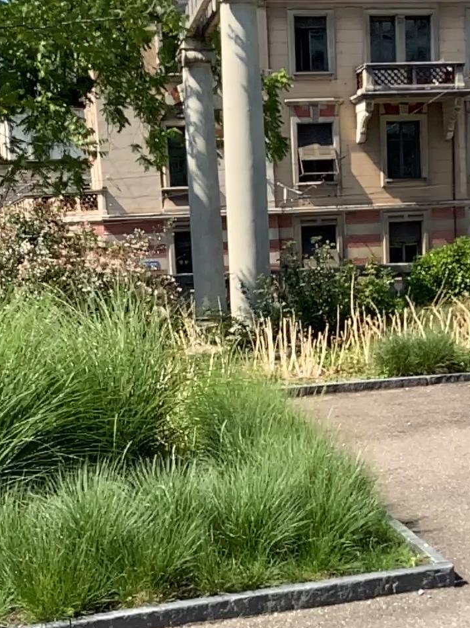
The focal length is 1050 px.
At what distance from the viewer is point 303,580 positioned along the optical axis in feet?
13.8

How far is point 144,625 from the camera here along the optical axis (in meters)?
4.05

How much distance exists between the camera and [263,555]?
4410 millimetres

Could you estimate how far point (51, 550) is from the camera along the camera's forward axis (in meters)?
4.14

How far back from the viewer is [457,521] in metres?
4.90
